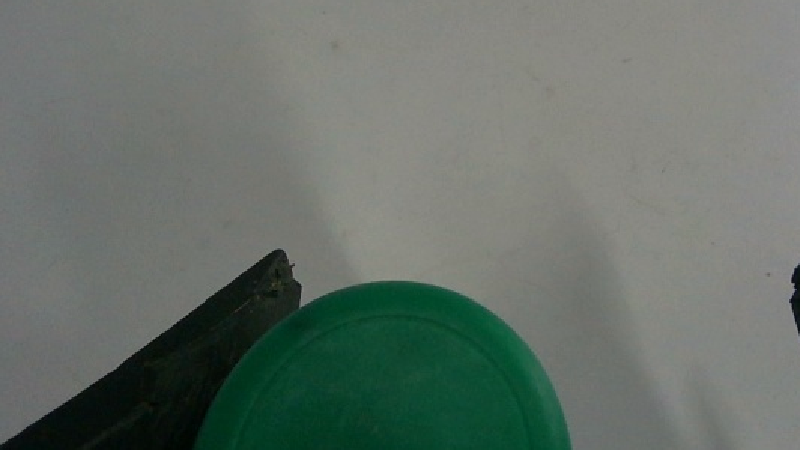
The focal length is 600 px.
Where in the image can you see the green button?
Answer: [384, 396]
